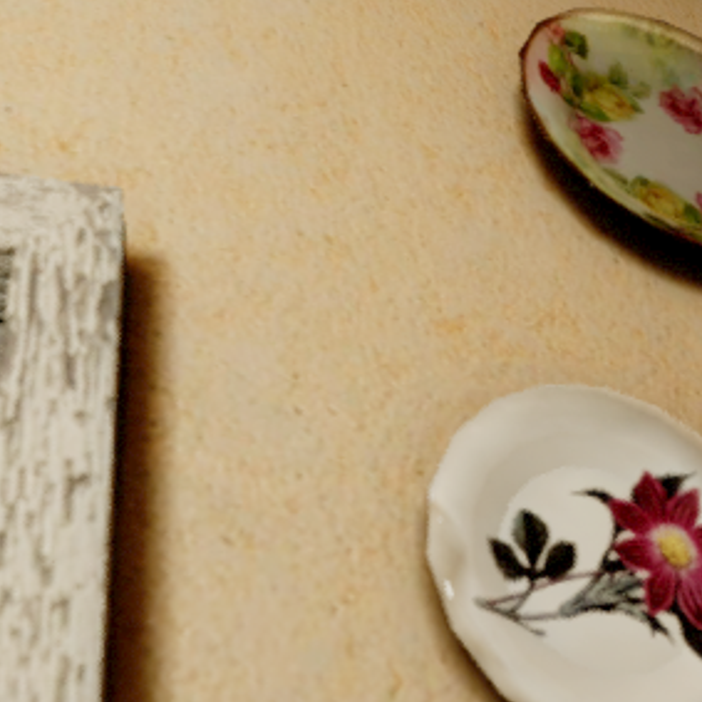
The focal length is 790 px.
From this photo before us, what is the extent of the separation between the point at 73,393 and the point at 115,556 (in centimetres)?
10

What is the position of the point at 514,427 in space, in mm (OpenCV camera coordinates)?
(118, 56, 552)

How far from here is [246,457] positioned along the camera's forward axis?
52 centimetres

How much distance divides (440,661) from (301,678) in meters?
0.09

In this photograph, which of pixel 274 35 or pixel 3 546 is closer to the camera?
pixel 3 546

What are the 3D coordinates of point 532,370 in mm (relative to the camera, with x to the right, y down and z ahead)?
(147, 18, 625)

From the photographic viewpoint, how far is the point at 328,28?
843mm

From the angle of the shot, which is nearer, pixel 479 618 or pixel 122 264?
pixel 479 618

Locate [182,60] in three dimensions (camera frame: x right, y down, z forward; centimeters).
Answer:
(-14, -25, 76)

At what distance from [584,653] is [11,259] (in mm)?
427

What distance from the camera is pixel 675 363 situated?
2.19 ft

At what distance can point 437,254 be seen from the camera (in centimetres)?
68

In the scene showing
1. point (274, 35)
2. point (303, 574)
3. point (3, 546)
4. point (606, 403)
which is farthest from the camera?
point (274, 35)

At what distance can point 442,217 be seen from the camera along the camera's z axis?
2.34ft

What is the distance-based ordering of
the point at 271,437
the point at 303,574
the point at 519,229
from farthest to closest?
the point at 519,229 > the point at 271,437 > the point at 303,574

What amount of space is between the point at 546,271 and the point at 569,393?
0.16 meters

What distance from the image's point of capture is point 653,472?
1.85 ft

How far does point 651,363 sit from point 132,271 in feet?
1.37

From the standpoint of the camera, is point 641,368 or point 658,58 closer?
point 641,368

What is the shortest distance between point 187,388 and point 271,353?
66mm

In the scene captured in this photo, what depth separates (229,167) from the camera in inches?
27.1

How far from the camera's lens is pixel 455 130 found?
0.79m

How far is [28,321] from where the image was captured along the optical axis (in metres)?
0.48
